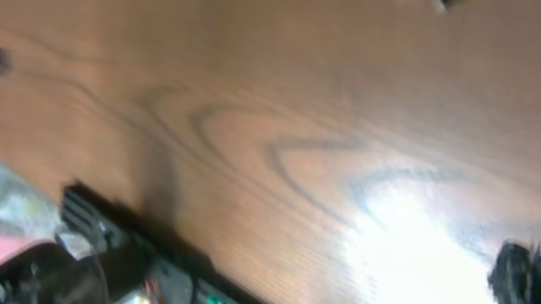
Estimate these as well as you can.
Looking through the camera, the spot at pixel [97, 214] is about 54.8 centimeters away.
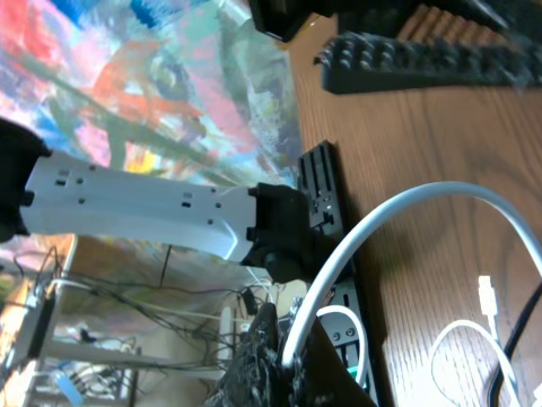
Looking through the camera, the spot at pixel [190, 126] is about 101.6 centimeters away.
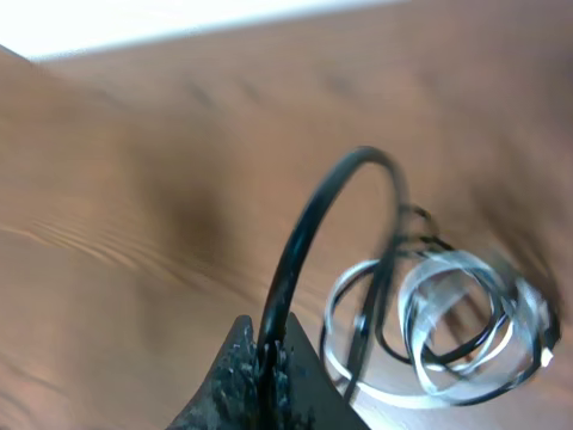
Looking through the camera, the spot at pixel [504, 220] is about 31.6 centimeters away.
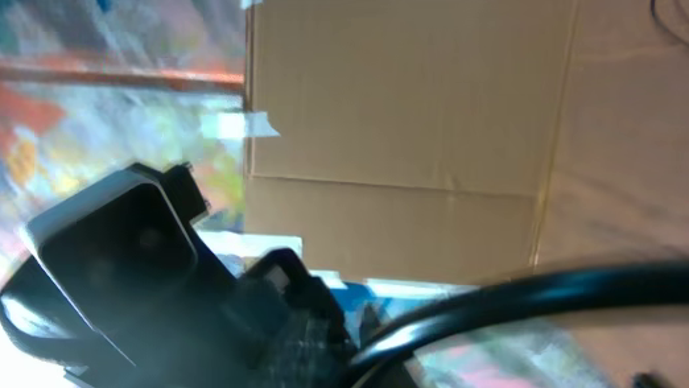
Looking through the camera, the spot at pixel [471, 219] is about 88.0 centimeters away.
